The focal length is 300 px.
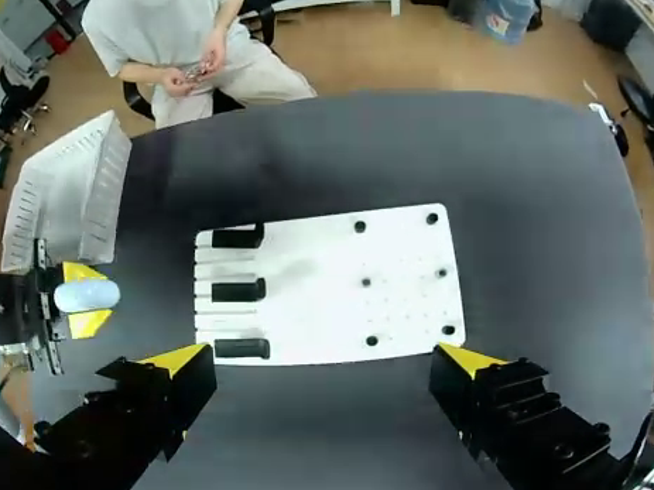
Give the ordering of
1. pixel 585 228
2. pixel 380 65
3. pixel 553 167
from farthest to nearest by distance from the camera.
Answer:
1. pixel 380 65
2. pixel 553 167
3. pixel 585 228

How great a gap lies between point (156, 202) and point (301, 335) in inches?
11.05

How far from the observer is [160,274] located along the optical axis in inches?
13.75

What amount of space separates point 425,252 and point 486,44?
1.827 m

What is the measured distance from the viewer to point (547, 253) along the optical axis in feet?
0.963

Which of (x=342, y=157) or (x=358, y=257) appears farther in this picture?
(x=342, y=157)

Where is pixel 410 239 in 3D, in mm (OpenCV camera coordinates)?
(90, -6, 315)

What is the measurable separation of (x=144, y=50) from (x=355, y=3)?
165.0 centimetres

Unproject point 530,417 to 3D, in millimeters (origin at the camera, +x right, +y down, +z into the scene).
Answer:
(54, 46, 56)

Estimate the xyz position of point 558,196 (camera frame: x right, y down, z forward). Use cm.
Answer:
(30.8, -6.4, 30.8)

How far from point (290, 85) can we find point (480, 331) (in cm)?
75.3

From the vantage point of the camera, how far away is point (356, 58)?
54.17 inches

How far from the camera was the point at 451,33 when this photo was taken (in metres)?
1.378

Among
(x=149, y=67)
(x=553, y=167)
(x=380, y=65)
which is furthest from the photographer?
(x=380, y=65)

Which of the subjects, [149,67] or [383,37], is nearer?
[149,67]

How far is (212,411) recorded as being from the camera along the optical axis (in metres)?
0.296

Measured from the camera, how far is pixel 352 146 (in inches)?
14.20

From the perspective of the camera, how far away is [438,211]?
31.8 centimetres

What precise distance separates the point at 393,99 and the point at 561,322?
14.46 inches

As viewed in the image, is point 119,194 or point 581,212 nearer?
point 581,212

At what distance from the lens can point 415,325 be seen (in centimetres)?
29.1

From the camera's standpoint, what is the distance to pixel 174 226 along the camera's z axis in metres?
0.365

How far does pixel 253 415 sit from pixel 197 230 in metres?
0.236
